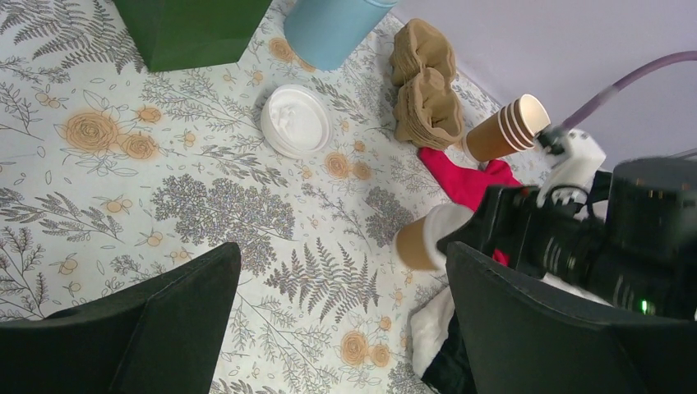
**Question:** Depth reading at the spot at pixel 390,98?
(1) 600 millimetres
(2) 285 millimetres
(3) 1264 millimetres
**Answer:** (1) 600 millimetres

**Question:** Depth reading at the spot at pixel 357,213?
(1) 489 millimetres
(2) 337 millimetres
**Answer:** (1) 489 millimetres

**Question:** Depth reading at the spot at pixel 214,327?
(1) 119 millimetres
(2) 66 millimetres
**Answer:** (1) 119 millimetres

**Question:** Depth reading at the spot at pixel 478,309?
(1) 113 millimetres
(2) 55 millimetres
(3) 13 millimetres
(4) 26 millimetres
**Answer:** (1) 113 millimetres

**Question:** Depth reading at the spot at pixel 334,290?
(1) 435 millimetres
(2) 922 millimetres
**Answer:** (1) 435 millimetres

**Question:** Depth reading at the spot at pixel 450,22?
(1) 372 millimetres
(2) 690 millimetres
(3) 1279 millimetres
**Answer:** (2) 690 millimetres

